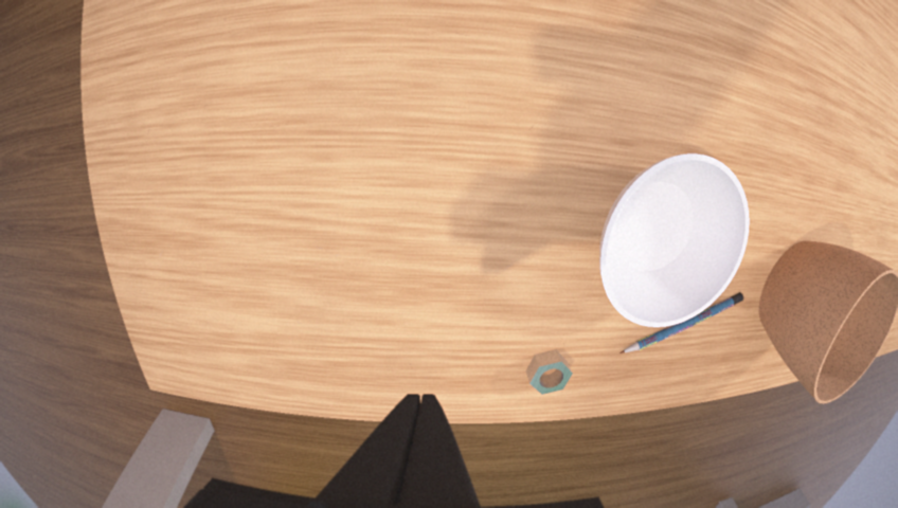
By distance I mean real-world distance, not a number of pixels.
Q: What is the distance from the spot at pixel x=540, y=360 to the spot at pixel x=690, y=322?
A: 14.3 cm
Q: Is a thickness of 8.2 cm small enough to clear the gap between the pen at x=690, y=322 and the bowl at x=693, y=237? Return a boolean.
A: false
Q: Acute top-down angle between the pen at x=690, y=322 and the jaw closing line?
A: 20 deg
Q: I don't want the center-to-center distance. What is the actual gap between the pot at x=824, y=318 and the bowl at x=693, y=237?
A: 8.8 cm
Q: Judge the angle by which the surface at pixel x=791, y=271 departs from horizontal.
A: 76 deg
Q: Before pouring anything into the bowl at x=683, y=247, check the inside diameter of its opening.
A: 11.9 cm
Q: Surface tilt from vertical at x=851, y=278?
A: 2 deg
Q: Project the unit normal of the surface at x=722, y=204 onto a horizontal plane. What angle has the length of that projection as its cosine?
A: 32 deg
